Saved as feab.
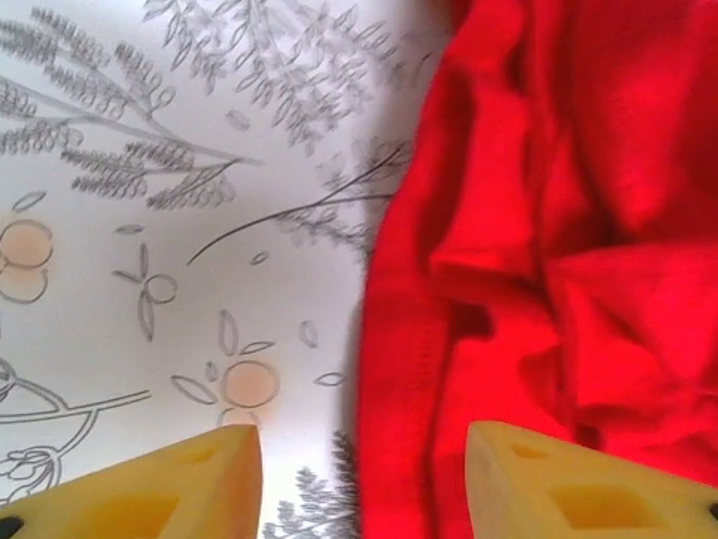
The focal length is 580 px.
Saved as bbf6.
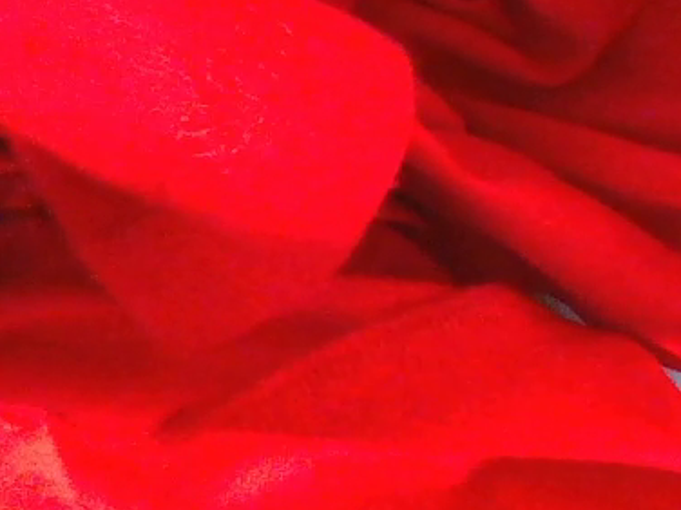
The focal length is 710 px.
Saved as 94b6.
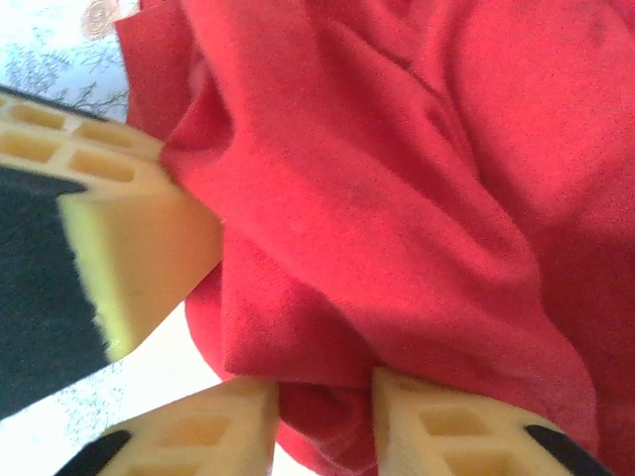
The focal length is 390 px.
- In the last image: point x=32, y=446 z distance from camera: 223mm
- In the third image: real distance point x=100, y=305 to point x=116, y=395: 175mm
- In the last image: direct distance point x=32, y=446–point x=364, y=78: 271mm
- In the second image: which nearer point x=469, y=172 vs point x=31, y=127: point x=31, y=127
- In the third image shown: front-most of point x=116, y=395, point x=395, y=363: point x=395, y=363
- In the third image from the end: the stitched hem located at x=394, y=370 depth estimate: 145mm
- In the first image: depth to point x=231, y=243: 137mm
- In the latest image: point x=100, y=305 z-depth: 67mm
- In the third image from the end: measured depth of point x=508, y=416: 149mm
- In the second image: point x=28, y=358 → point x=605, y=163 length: 86mm
